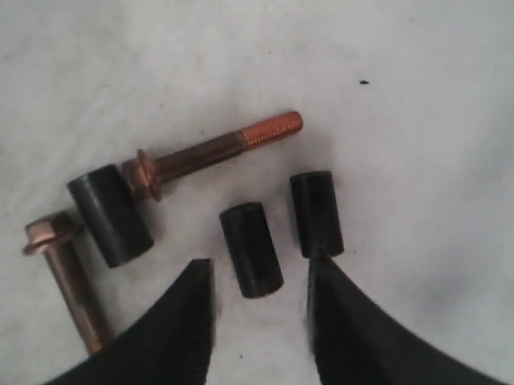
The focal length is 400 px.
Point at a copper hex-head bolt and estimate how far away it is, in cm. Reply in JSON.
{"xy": [50, 234], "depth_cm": 13.8}
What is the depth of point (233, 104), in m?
0.16
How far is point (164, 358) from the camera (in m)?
0.07
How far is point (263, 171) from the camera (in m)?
0.17
